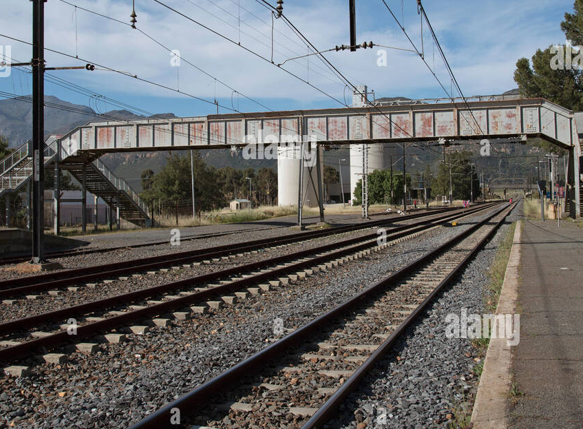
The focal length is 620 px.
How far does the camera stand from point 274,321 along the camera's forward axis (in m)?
9.59

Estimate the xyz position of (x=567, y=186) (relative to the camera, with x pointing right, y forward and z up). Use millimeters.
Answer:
(21378, 48166, 2162)

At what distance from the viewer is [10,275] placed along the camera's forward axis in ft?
49.9

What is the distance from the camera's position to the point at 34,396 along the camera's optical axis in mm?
6132

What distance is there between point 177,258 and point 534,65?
175 ft

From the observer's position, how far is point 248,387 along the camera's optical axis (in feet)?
20.7

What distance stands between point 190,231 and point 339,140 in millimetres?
11115

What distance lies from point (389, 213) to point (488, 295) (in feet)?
175

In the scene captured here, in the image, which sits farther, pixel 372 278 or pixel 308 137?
pixel 308 137

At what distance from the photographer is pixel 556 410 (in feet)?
17.0

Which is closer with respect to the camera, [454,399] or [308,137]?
[454,399]

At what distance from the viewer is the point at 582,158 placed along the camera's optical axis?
74.7 feet

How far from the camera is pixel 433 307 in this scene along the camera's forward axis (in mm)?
11139

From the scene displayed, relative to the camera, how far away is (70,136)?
39350 mm

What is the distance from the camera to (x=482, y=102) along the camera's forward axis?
1477 inches

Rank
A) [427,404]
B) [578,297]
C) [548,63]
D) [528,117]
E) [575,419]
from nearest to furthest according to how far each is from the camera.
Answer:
[575,419], [427,404], [578,297], [528,117], [548,63]

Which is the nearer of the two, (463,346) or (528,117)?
(463,346)

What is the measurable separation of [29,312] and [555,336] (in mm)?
8079

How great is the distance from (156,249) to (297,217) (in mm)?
34127

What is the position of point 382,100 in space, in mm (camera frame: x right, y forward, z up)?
(10077, 68044, 12696)

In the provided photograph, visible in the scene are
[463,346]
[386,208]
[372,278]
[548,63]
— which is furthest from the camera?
[386,208]

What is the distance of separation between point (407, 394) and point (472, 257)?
1434 cm

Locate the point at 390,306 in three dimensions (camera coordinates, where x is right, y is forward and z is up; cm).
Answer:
(176, 1109, -163)
